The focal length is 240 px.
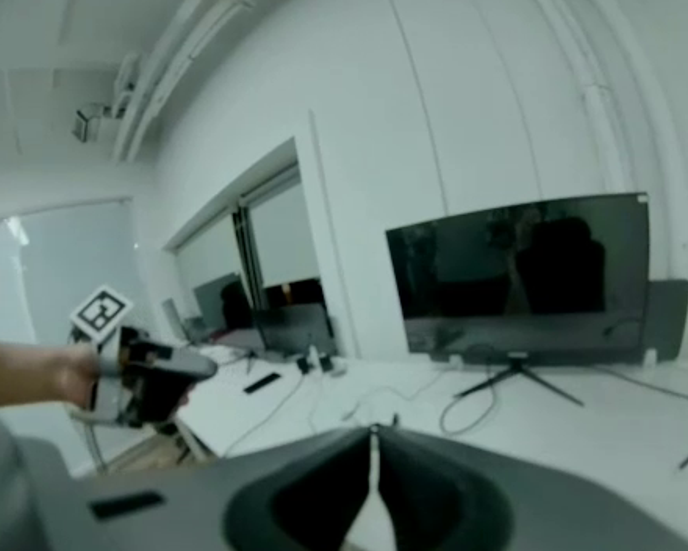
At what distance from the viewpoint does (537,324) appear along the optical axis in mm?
428

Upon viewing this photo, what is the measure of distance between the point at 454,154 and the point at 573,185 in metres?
0.382

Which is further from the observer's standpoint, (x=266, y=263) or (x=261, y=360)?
(x=266, y=263)

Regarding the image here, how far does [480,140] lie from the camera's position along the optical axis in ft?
2.101

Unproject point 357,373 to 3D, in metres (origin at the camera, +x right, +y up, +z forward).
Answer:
(0.044, -0.355, 0.811)

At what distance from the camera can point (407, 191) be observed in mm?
804

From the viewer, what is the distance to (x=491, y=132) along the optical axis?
2.023ft

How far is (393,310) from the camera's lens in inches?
35.25

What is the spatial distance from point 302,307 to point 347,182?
558 millimetres

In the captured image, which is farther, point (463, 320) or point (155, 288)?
point (155, 288)

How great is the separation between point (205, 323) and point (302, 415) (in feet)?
3.442

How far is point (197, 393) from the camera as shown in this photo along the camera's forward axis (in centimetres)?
92.0

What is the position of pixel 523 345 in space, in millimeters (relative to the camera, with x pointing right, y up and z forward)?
(429, -157, 455)

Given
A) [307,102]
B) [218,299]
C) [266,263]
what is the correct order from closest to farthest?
1. [307,102]
2. [218,299]
3. [266,263]

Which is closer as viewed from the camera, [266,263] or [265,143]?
[265,143]

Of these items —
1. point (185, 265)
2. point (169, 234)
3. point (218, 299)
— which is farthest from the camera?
point (185, 265)

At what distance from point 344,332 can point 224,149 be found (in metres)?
1.377

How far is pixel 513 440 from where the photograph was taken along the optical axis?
0.324 meters

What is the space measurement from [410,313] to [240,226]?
57.48 inches

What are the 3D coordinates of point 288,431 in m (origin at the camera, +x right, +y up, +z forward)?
(-0.162, -0.415, 0.555)

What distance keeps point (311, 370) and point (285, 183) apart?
106.2 centimetres

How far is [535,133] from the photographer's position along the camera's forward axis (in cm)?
54.0

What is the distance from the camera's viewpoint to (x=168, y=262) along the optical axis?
2398 mm
